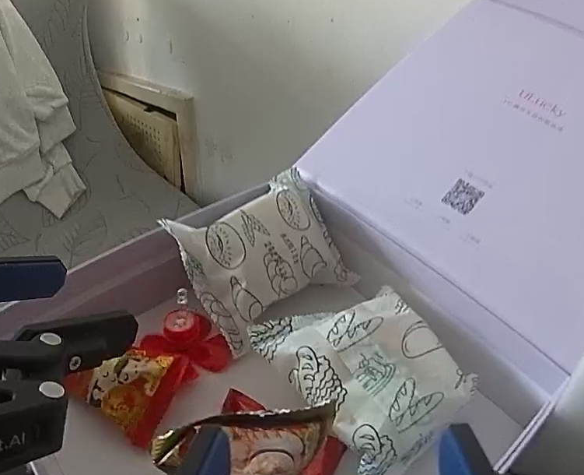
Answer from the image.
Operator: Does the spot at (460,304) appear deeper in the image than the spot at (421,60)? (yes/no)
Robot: No.
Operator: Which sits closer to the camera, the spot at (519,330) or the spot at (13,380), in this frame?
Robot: The spot at (13,380).
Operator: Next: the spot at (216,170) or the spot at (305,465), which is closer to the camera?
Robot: The spot at (305,465).
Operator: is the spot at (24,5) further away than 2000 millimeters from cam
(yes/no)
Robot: No.
